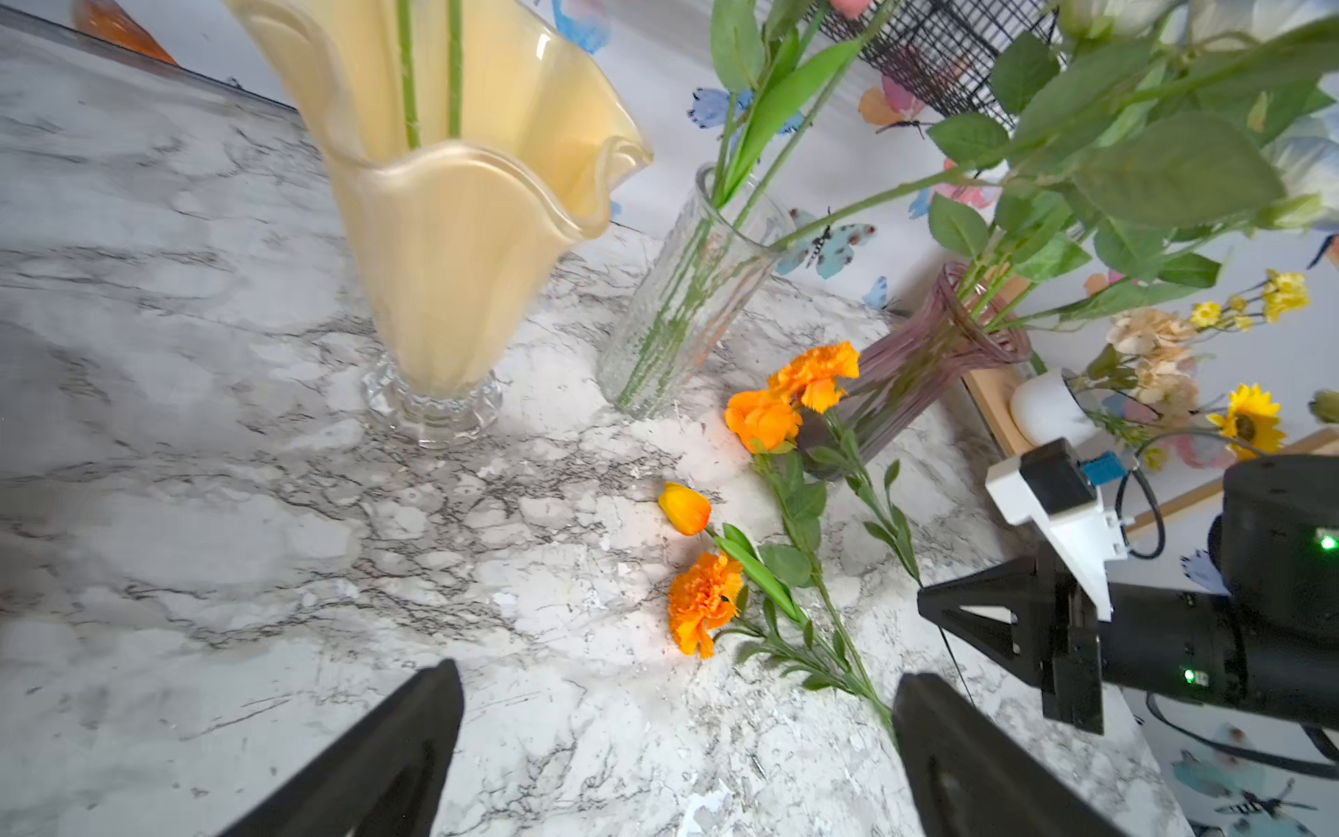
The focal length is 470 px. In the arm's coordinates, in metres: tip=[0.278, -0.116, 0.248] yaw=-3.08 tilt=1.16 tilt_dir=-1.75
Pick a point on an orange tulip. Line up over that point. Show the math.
Orange tulip: at (685, 507)
Spot straight below the gripper: (480, 756)
Gap right in the picture ≈ 0.115 m
Gap up in the picture ≈ 0.153 m
Picture right, in the arm's axes = (cos(yaw), sin(yaw)) = (cos(-3.08), sin(-3.08)) = (-0.998, -0.062)
Picture up, in the arm's axes = (-sin(yaw), cos(yaw)) = (0.062, -0.998)
Move = gap right × picture right + gap up × picture up = 0.115 × (-0.998, -0.062) + 0.153 × (0.062, -0.998) = (-0.105, -0.160) m
New position = tip + move = (0.278, -0.116) + (-0.105, -0.160) = (0.173, -0.276) m
Distance to move = √((-0.105)² + (-0.160)²) = 0.191 m
Lined up before moving (within 0.02 m)? 0.191 ≥ 0.02, so no
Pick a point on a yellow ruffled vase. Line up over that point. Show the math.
Yellow ruffled vase: at (462, 213)
Spot straight below the gripper: (480, 756)
Gap right in the picture ≈ -0.073 m
Gap up in the picture ≈ 0.143 m
Picture right, in the arm's axes = (cos(yaw), sin(yaw)) = (cos(-3.08), sin(-3.08)) = (-0.998, -0.062)
Picture up, in the arm's axes = (-sin(yaw), cos(yaw)) = (0.062, -0.998)
Move = gap right × picture right + gap up × picture up = -0.073 × (-0.998, -0.062) + 0.143 × (0.062, -0.998) = (0.082, -0.138) m
New position = tip + move = (0.278, -0.116) + (0.082, -0.138) = (0.360, -0.254) m
Distance to move = √(0.082² + (-0.138)²) = 0.161 m
Lined up before moving (within 0.02 m)? 0.161 ≥ 0.02, so no
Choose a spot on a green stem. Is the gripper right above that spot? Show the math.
Green stem: at (406, 54)
Spot straight below the gripper: (480, 756)
Gap right in the picture ≈ -0.116 m
Gap up in the picture ≈ 0.225 m
Picture right, in the arm's axes = (cos(yaw), sin(yaw)) = (cos(-3.08), sin(-3.08)) = (-0.998, -0.062)
Picture up, in the arm's axes = (-sin(yaw), cos(yaw)) = (0.062, -0.998)
Move = gap right × picture right + gap up × picture up = -0.116 × (-0.998, -0.062) + 0.225 × (0.062, -0.998) = (0.130, -0.217) m
New position = tip + move = (0.278, -0.116) + (0.130, -0.217) = (0.408, -0.333) m
Distance to move = √(0.130² + (-0.217)²) = 0.253 m
Lined up (within 0.02 m)? 0.253 ≥ 0.02, so no
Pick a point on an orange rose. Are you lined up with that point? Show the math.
Orange rose: at (760, 413)
Spot straight below the gripper: (480, 756)
Gap right in the picture ≈ 0.181 m
Gap up in the picture ≈ 0.246 m
Picture right, in the arm's axes = (cos(yaw), sin(yaw)) = (cos(-3.08), sin(-3.08)) = (-0.998, -0.062)
Picture up, in the arm's axes = (-sin(yaw), cos(yaw)) = (0.062, -0.998)
Move = gap right × picture right + gap up × picture up = 0.181 × (-0.998, -0.062) + 0.246 × (0.062, -0.998) = (-0.165, -0.257) m
New position = tip + move = (0.278, -0.116) + (-0.165, -0.257) = (0.113, -0.373) m
Distance to move = √((-0.165)² + (-0.257)²) = 0.305 m
Lined up (within 0.02 m)? 0.305 ≥ 0.02, so no
